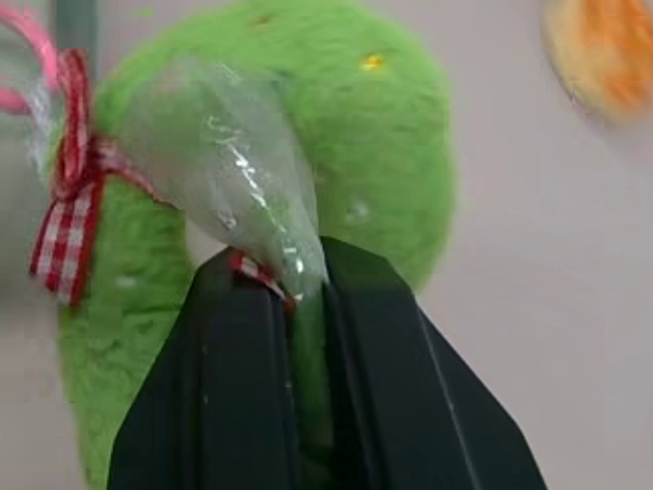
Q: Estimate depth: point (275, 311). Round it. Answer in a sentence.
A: The estimated depth of point (275, 311) from the camera is 0.08 m.
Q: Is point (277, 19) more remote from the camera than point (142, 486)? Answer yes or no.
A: yes
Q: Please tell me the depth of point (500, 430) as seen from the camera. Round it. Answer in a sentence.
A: The camera depth at point (500, 430) is 0.07 m.
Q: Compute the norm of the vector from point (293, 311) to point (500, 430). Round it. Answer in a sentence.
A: Point (500, 430) lies at a distance from point (293, 311) of about 0.02 m.
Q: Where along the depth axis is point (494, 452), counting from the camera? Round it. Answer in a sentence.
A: The picture puts point (494, 452) at a depth of 0.07 m.
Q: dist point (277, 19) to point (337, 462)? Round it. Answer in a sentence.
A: As the crow flies, point (277, 19) to point (337, 462) is 0.07 m.
